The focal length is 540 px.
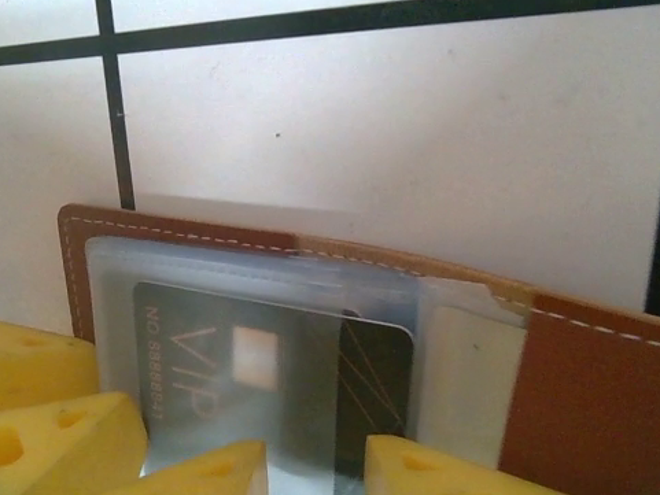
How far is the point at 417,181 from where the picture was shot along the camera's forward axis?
91 mm

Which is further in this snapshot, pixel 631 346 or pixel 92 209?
pixel 92 209

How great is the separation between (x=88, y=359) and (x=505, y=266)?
0.09 m

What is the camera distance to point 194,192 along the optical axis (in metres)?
0.11

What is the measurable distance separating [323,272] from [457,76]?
3.8cm

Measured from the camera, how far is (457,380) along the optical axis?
3.41 inches

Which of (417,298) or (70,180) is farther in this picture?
(70,180)

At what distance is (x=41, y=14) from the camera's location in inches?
4.40

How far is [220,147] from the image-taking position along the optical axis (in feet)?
0.34

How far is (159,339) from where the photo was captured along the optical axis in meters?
0.11

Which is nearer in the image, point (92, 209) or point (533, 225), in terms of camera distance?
point (533, 225)

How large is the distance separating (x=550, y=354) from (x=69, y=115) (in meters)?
0.10

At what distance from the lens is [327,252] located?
99 millimetres

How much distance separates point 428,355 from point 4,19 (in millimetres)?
113

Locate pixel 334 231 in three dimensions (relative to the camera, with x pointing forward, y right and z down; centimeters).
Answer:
(9.9, 0.1, -0.3)

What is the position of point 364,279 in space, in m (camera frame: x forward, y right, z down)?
(0.092, 0.006, 0.005)

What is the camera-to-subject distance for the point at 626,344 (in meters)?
0.08

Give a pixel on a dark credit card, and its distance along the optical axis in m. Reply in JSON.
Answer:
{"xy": [277, 365], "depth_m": 0.098}
